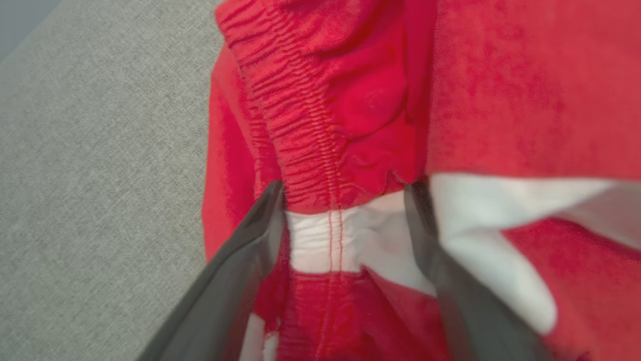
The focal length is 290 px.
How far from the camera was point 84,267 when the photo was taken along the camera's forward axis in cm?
13.6

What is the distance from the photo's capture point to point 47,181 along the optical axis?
0.493 feet

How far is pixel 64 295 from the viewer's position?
0.135 meters

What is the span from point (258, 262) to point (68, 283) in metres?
0.118

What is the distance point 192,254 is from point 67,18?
0.183 m

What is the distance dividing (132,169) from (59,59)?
10.0cm

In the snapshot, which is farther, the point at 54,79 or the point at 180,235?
the point at 54,79

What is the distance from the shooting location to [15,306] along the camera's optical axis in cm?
13.9

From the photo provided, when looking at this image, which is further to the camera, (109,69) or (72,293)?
(109,69)

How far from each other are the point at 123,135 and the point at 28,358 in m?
0.112

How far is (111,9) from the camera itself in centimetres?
17.5

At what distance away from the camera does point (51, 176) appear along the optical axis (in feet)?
0.494

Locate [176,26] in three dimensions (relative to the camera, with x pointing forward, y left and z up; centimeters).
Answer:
(15.8, 7.9, 8.4)

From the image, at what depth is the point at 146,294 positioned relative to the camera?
12.9cm

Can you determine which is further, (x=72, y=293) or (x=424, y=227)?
(x=72, y=293)

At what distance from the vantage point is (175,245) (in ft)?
0.429

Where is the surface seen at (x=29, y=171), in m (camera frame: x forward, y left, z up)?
(0.155, 0.154, 0.005)
